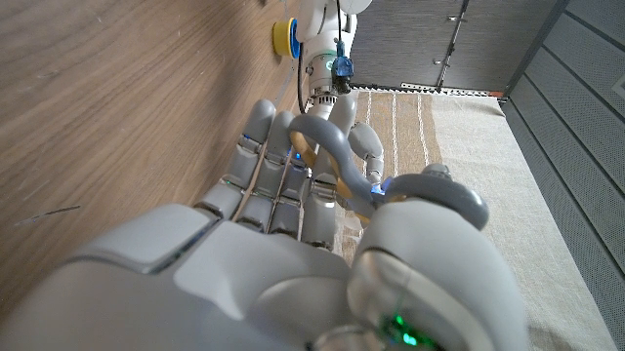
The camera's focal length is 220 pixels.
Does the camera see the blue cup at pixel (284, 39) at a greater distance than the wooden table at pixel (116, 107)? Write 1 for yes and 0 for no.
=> 1
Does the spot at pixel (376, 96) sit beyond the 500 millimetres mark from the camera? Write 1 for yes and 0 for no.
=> 1
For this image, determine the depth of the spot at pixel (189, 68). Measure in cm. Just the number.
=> 29.7
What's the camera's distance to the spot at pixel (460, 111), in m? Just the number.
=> 0.928
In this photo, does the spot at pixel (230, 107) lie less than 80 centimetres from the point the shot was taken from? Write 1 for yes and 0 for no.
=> 1
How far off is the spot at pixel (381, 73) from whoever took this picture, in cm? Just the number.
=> 203.5
